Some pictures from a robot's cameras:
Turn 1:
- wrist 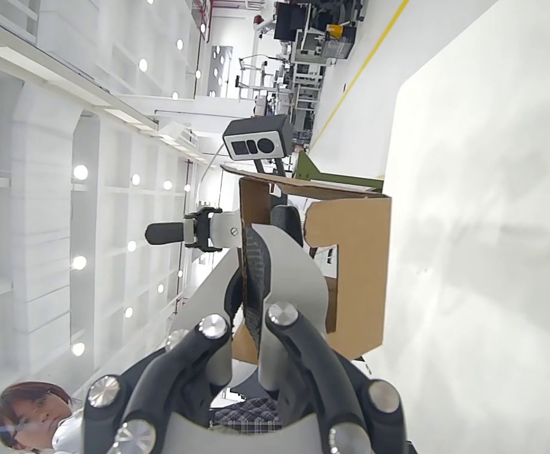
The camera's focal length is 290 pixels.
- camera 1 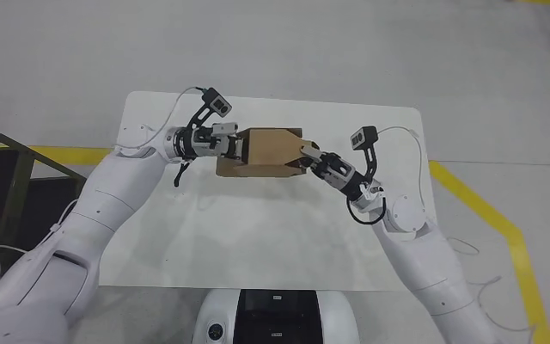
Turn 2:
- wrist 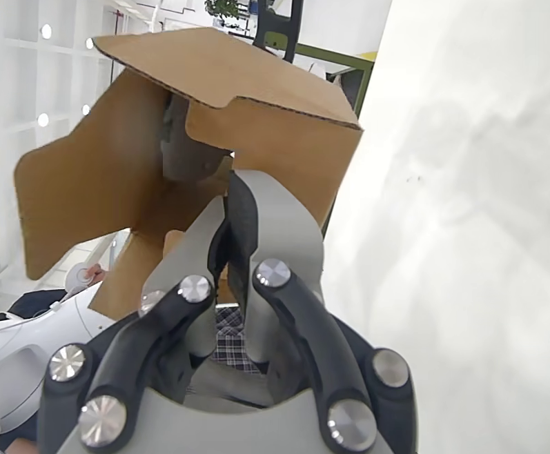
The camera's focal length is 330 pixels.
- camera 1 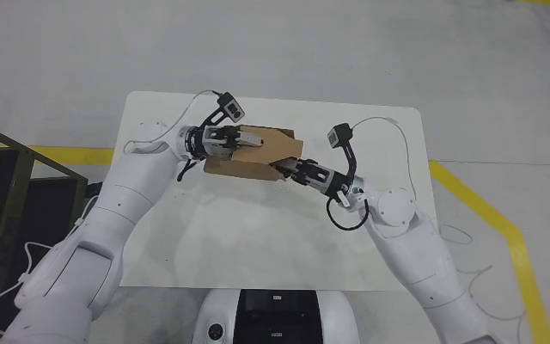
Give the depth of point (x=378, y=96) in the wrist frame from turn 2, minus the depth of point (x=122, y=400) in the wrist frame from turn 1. 0.48 metres.
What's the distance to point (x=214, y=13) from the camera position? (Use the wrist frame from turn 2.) 5.49 metres.
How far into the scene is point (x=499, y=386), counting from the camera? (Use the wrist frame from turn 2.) 0.29 metres.
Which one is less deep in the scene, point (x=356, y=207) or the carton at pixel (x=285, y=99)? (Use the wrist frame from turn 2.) The carton at pixel (x=285, y=99).
